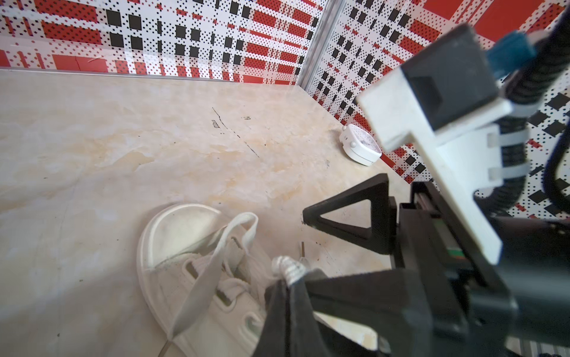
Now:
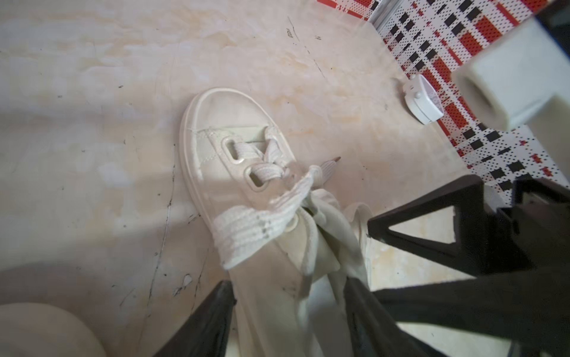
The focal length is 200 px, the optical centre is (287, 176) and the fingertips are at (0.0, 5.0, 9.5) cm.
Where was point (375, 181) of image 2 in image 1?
[332, 254]
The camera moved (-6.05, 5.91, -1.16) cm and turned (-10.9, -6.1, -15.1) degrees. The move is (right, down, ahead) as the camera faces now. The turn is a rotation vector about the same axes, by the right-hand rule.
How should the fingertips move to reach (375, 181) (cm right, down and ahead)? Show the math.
Same point in image 1: (332, 254)
Lens distortion: small, but non-square pixels can throw off triangulation
Depth ~ 29.6 cm
Right of the camera = (x - centre x) * depth / focal length = (375 - 287) * 29.6 / 200 = 13.0 cm
Down from the camera = (y - centre y) * depth / focal length = (181 - 176) * 29.6 / 200 = 0.7 cm
Offset = (right, down, depth) - fingertips = (13.0, 0.7, 29.6) - (0.0, 5.0, 9.5) = (13.0, -4.3, 20.1) cm
Between the fingers? no
